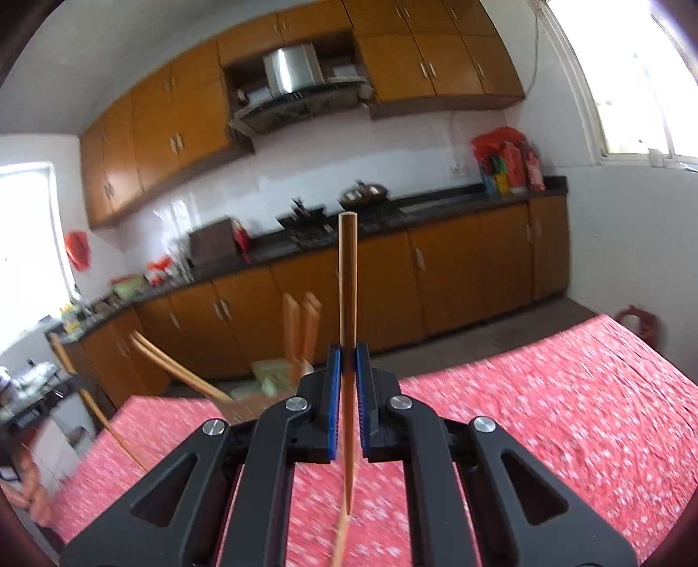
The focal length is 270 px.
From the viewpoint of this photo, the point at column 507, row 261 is 1.4 m away.
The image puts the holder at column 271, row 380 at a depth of 0.3 m.
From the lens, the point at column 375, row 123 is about 1.7 m away.
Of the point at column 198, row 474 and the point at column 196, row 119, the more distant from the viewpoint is the point at column 196, row 119.
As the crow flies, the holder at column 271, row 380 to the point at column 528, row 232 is 1.7 m.
